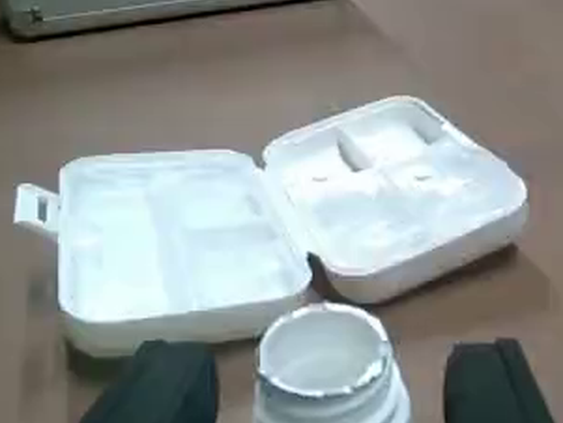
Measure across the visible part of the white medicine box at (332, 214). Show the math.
True span: about 15.2 cm
Edges: (59, 268), (520, 178)
Span in the image = sqrt((520 - 59)^2 + (268 - 178)^2) = 470 px
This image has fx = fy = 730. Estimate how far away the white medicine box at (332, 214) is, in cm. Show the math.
Distance = focal length * true span / span in the image = 730 * 15.2 / 470 = 23.6 cm
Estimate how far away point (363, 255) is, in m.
0.236
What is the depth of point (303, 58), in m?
0.456
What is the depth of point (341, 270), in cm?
23.0
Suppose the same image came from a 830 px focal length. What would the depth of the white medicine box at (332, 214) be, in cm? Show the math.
Distance = focal length * true span / span in the image = 830 * 15.2 / 470 = 26.8 cm
